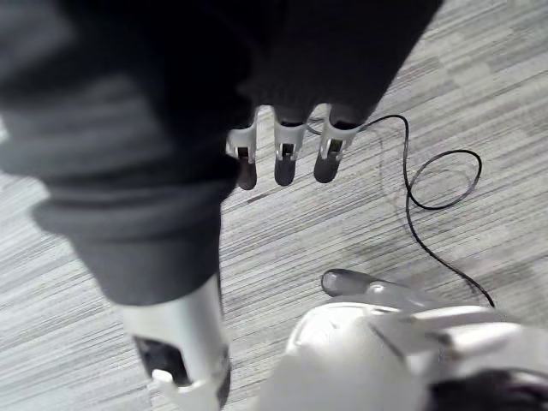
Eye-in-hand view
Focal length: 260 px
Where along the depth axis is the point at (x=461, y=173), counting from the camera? About 51.6 cm
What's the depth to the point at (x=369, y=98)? About 8.7 cm
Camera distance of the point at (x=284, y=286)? About 55.9 cm
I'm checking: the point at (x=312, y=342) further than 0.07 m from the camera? Yes
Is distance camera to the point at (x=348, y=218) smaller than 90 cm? Yes
